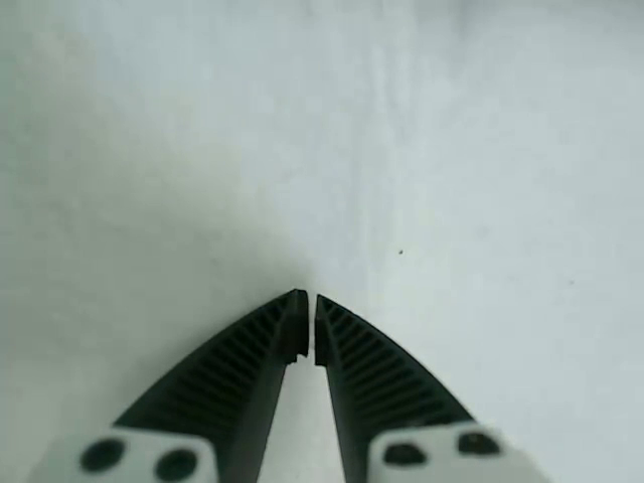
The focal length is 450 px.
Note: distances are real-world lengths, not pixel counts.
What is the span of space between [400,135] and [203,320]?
75 mm

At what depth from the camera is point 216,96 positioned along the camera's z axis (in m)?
0.12

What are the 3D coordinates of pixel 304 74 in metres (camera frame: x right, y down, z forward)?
(-0.007, -0.045, 0.121)

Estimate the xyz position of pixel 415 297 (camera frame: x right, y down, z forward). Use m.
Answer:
(0.024, 0.016, 0.133)

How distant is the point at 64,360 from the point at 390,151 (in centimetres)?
10.4

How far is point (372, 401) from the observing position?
90mm

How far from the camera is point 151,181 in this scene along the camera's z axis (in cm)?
11.8

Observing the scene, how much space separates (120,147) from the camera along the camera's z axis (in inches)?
4.58

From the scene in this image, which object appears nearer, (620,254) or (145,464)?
(145,464)

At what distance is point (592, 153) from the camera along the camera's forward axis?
137 millimetres

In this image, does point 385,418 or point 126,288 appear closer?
point 385,418

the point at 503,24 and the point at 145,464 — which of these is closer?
the point at 145,464

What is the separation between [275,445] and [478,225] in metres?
0.09

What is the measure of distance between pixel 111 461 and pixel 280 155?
0.262ft

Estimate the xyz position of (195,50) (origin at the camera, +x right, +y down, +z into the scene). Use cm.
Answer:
(-3.5, -4.9, 11.7)

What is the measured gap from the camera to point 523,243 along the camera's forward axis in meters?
0.14

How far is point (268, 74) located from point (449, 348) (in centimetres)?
9.4

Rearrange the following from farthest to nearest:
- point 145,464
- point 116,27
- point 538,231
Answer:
point 538,231 → point 116,27 → point 145,464

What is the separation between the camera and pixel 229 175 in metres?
0.12

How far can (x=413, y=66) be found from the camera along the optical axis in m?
0.13

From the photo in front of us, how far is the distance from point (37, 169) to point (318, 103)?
0.07 m

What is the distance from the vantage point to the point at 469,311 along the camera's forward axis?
136 mm

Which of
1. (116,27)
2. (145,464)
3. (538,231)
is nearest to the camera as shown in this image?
(145,464)
